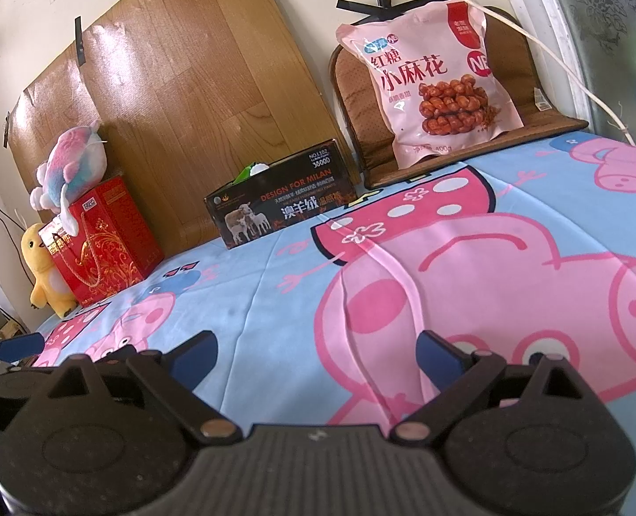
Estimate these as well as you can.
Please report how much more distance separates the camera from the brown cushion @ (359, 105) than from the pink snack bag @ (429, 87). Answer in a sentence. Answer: The brown cushion @ (359, 105) is farther by 10.7 cm.
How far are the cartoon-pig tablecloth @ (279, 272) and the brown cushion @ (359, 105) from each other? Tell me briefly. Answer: 33.2 cm or so.
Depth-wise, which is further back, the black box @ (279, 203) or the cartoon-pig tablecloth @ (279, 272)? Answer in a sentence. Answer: The farther one is the black box.
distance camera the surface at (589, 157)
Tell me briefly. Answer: Around 24.0 cm.
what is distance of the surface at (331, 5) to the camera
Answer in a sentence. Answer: The surface at (331, 5) sits about 42.6 cm away.
